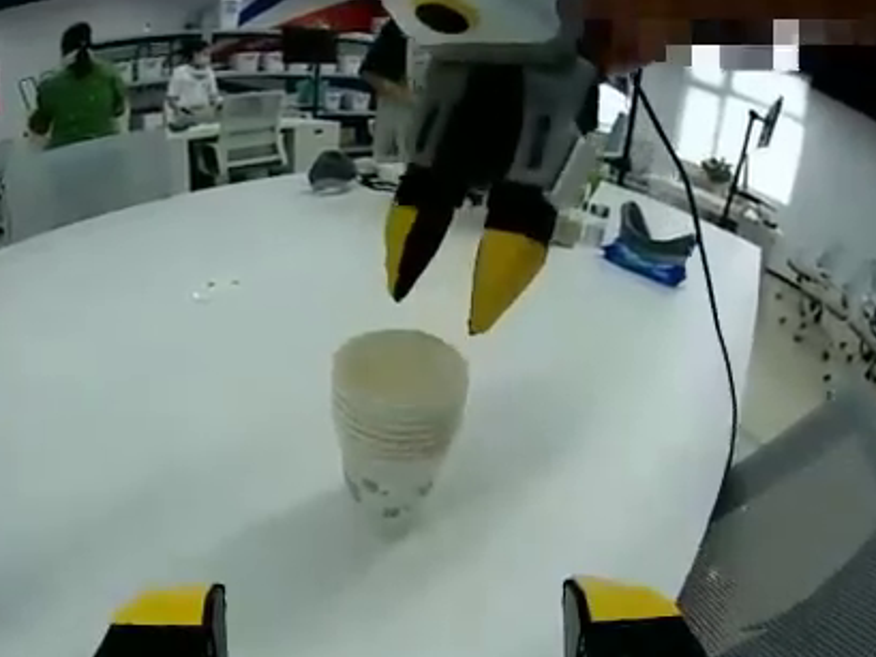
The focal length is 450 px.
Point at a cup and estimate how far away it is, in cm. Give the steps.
Location: (397, 377)
Edge pixels: (337, 433), (457, 433)
Apparent size = 457 − 337 = 120 px
True size ≈ 6.7 cm
Depth = focal length × true size ÷ apparent size = 450 × 6.7 ÷ 120 = 25.1 cm
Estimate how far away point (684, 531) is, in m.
0.30
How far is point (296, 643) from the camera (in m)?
0.22
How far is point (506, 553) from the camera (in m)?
0.28
